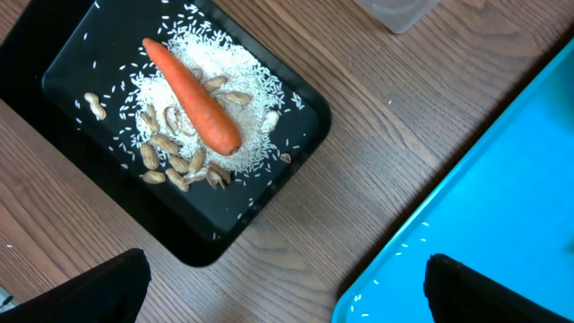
Own-frame vertical TCP shift toward the black tray near <48, 75> - Up.
fingertips to the carrot near <218, 131> along approach axis - 0.15 m.
the carrot near <218, 131> offset left or right of the gripper - Left 0.06 m.
